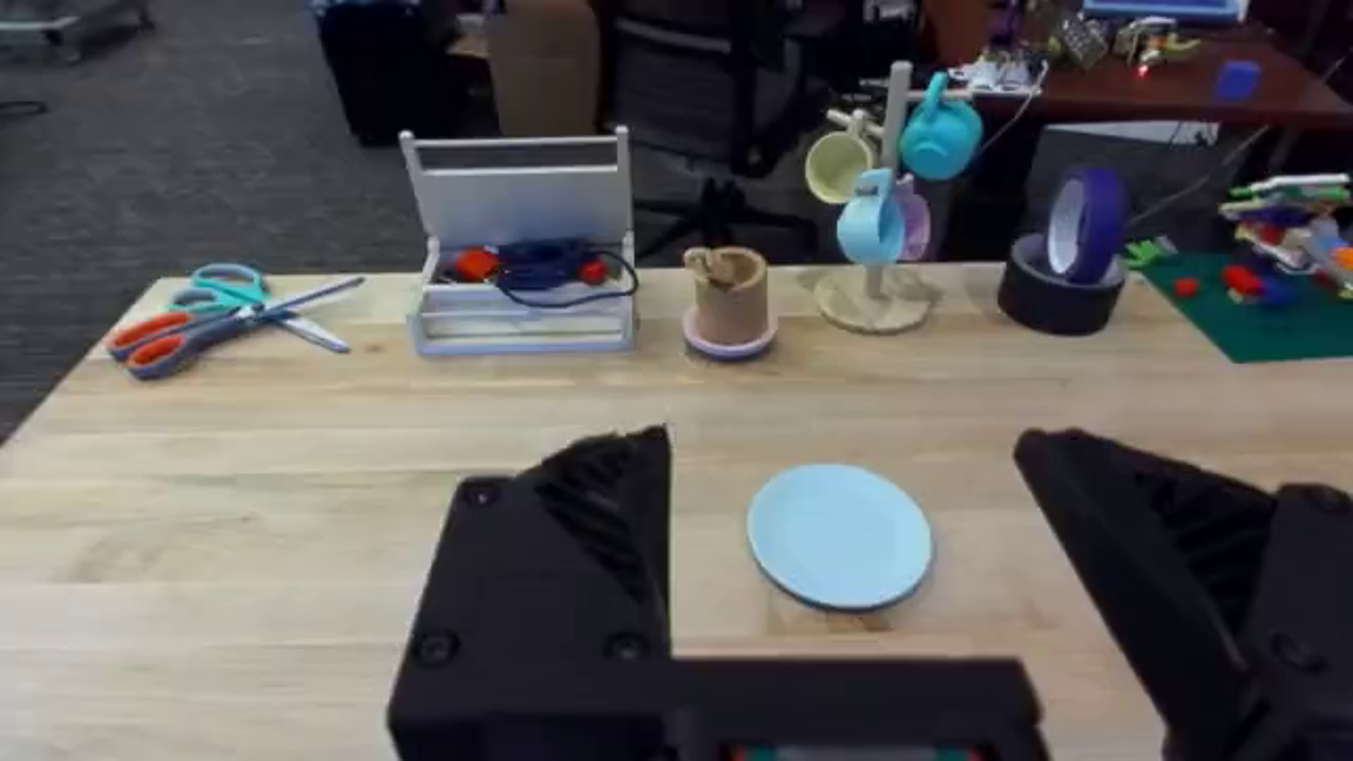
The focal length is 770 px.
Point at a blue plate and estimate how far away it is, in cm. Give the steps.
Location: (838, 529)
Opposite edges: (749, 537), (931, 537)
Apparent size = 931 − 749 = 182 px
Actual size ≈ 11.4 cm
Depth = focal length × actual size ÷ apparent size = 770 × 11.4 ÷ 182 = 48.2 cm
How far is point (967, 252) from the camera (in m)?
1.699
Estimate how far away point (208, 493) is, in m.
0.535
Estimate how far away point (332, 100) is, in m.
3.740
